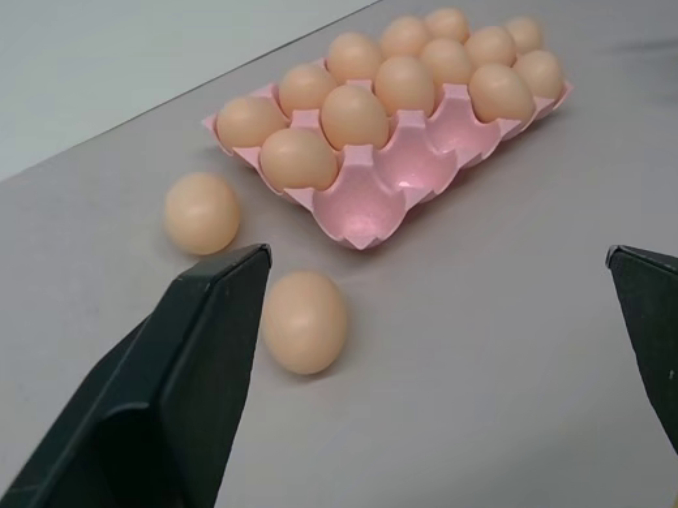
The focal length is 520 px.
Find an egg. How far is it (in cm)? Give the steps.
Pixel: (305, 311)
Endpoints: (305, 271), (305, 374)
Size in the image = 374 - 271 = 103 px
True size ≈ 4.4 cm
Depth = focal length · true size / size in the image = 520 · 4.4 / 103 = 22.2 cm
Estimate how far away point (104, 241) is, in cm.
27.1
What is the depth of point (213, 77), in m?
0.379
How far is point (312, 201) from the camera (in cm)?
26.6
